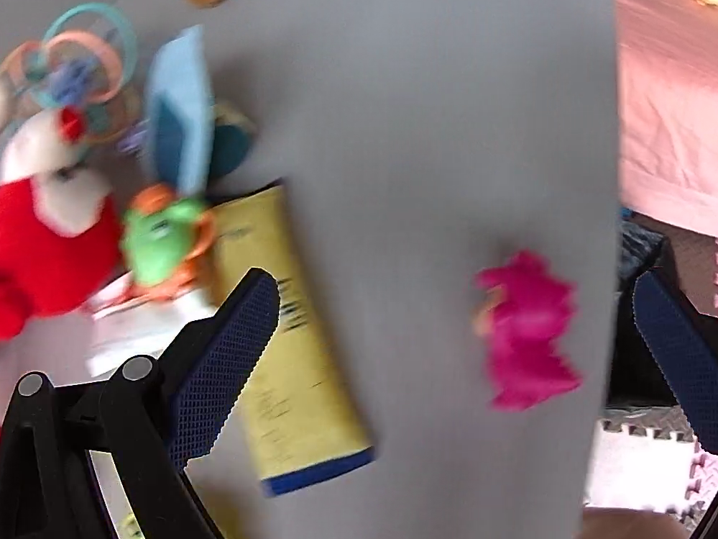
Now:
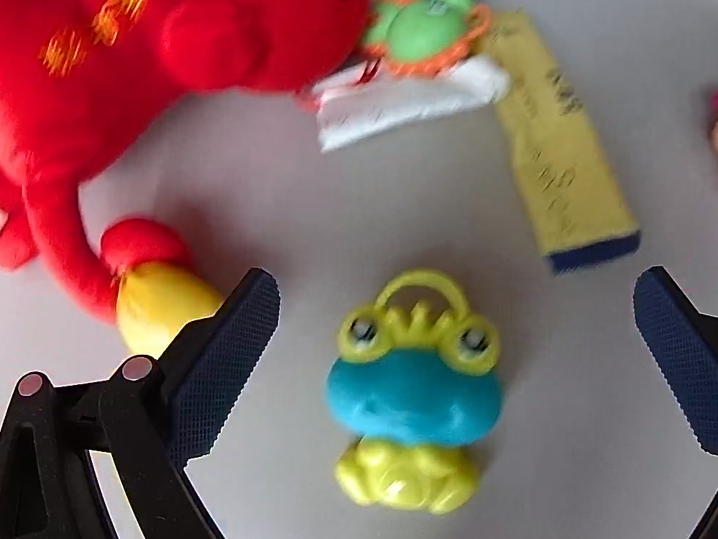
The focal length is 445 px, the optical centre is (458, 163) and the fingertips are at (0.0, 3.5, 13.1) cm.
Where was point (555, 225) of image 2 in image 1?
[272, 451]
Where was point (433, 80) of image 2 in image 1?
[164, 308]
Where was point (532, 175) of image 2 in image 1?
[254, 401]
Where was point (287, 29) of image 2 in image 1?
[36, 281]
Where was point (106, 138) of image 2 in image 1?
out of view
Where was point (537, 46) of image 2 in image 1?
[271, 244]
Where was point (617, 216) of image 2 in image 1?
[334, 444]
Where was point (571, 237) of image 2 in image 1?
[287, 462]
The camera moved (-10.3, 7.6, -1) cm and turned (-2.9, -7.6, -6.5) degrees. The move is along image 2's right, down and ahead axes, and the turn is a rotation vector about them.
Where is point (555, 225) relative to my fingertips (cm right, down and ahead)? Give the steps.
In image 1: (272, 451)
Lens distortion: too large to triangulate
Depth by eye ≈ 16.1 cm
Right of the camera = (x - centre x) × depth / focal length = (555 - 458) × 16.1 / 445 = 3.5 cm
Down from the camera = (y - centre y) × depth / focal length = (225 - 163) × 16.1 / 445 = 2.2 cm
From the fingertips = (right, down, depth) - fingertips = (3.5, 2.2, 16.1) - (0.0, 3.5, 13.1) = (3.5, -1.3, 3.0) cm
Between the fingers? no
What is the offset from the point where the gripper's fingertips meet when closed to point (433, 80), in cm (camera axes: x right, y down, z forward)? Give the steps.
In image 1: (164, 308)
Lens distortion: too large to triangulate
Depth by eye ≈ 18.4 cm
Right of the camera = (x - centre x) × depth / focal length = (433 - 458) × 18.4 / 445 = -1.0 cm
Down from the camera = (y - centre y) × depth / focal length = (80 - 163) × 18.4 / 445 = -3.4 cm
From the fingertips = (right, down, depth) - fingertips = (-1.0, -3.4, 18.4) - (0.0, 3.5, 13.1) = (-1.0, -6.9, 5.3) cm
Between the fingers? no
